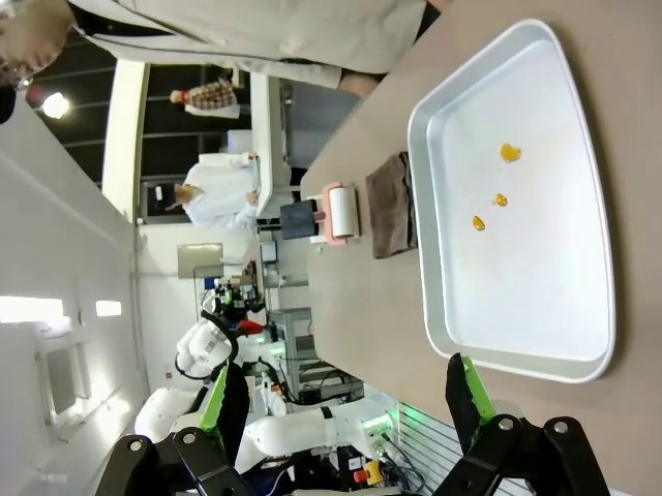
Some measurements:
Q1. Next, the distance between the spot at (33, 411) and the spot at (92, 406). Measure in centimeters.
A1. Approx. 126.9 centimeters.

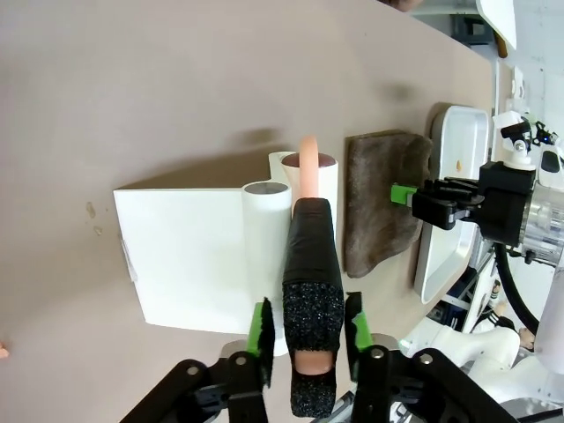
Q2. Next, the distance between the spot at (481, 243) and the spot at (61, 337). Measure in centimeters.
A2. Approx. 197.4 centimeters.

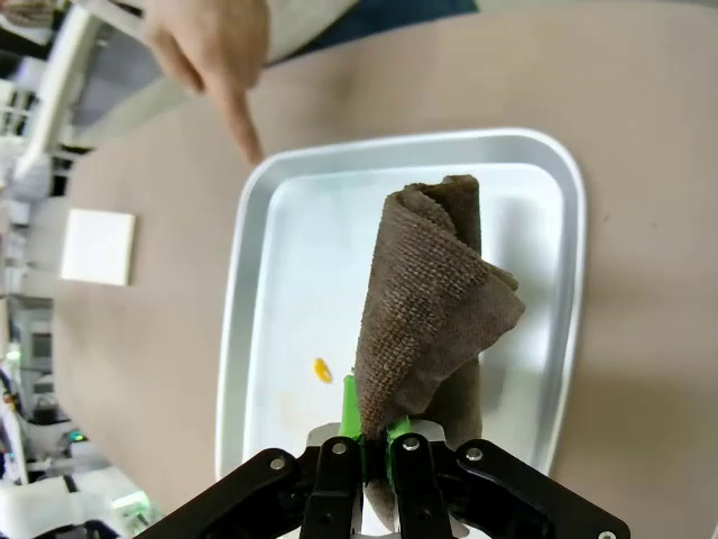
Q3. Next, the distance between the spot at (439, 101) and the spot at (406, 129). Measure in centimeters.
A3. Approx. 3.5 centimeters.

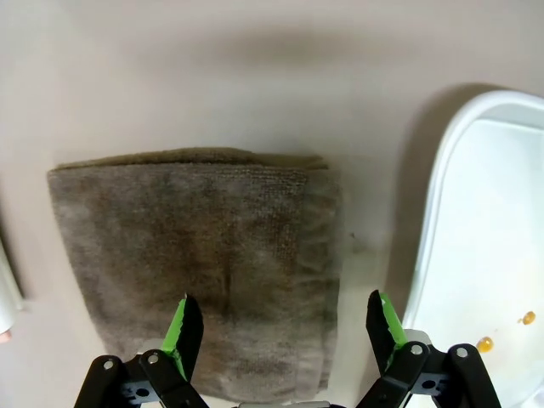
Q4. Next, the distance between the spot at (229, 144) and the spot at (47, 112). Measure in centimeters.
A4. Approx. 11.6 centimeters.

